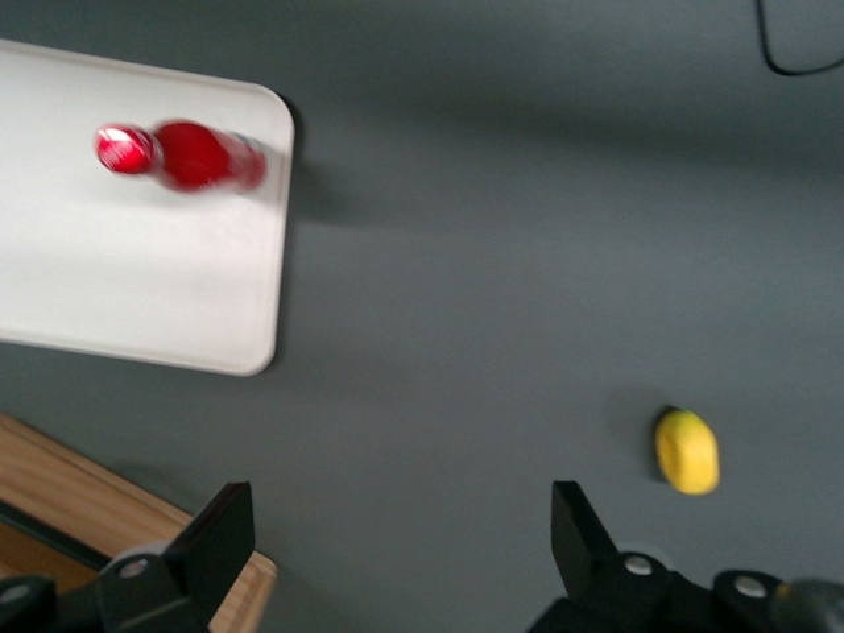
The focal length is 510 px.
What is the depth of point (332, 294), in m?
0.485
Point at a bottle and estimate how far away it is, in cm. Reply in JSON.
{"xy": [185, 156], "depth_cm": 32.4}
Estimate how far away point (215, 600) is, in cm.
11.7
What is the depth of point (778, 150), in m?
0.462
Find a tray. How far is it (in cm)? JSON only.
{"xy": [131, 292], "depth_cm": 47.8}
